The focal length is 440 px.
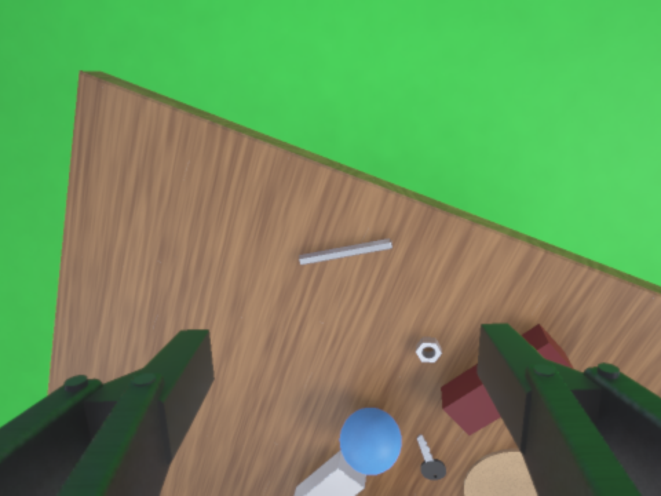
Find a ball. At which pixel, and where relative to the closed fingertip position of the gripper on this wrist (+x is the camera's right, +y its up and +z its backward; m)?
(371, 441), offset (0.031, -0.135, -0.247)

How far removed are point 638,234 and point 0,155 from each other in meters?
1.533

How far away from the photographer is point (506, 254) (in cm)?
35.1

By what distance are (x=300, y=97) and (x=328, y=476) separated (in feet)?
2.542

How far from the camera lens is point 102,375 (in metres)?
0.474

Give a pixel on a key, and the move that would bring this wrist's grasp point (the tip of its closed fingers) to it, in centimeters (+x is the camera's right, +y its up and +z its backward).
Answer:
(430, 465), offset (9.5, -18.5, -30.4)

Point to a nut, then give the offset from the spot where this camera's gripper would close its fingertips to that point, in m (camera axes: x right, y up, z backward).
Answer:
(427, 354), offset (0.082, -0.064, -0.258)

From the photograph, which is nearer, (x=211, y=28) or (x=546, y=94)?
(x=546, y=94)

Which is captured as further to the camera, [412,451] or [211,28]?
[211,28]

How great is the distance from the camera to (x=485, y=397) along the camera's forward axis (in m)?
0.368

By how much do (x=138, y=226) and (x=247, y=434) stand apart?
0.782ft

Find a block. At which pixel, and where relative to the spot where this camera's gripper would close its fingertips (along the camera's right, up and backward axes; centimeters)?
(332, 480), offset (-0.2, -19.7, -30.5)

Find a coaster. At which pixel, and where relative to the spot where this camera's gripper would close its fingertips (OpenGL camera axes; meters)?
(499, 476), offset (0.161, -0.193, -0.293)

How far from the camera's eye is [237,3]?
0.933m

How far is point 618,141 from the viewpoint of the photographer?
2.914 feet

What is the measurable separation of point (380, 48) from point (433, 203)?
667mm

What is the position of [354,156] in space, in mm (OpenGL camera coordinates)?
(56, 207, -1001)

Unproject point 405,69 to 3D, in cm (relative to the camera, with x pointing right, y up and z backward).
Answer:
(15.8, 37.2, -91.7)

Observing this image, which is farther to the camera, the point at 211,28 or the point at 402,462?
the point at 211,28

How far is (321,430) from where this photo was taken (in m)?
0.451

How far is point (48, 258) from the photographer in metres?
1.252

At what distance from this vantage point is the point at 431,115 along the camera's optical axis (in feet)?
3.081
